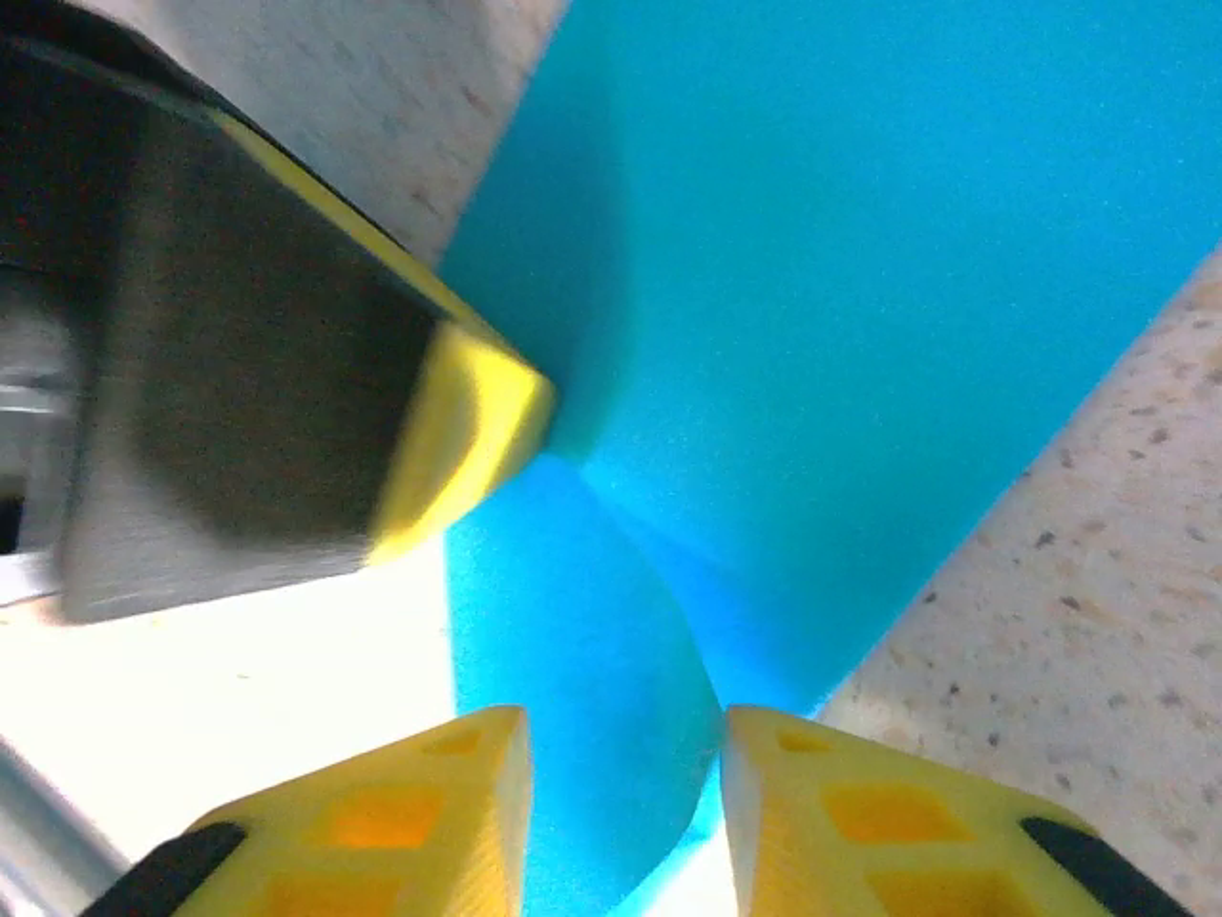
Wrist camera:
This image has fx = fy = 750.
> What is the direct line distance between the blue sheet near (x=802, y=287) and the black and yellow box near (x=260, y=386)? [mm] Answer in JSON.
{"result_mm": 75}
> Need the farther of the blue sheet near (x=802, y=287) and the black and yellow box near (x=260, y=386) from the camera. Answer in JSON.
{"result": "blue sheet"}
